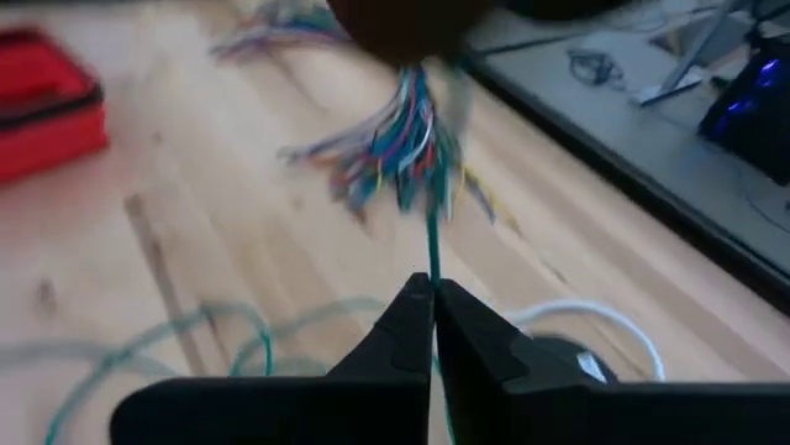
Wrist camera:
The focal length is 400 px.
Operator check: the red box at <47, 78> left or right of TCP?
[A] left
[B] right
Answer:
A
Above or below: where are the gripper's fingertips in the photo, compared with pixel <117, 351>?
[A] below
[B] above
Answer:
B
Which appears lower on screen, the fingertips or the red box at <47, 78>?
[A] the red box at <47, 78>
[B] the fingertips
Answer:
B
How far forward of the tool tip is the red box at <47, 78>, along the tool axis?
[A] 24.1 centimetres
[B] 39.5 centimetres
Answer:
A
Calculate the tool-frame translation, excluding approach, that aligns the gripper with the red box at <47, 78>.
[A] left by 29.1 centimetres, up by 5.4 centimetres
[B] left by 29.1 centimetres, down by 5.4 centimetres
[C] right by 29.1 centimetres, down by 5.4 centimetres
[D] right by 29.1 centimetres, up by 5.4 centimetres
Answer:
A
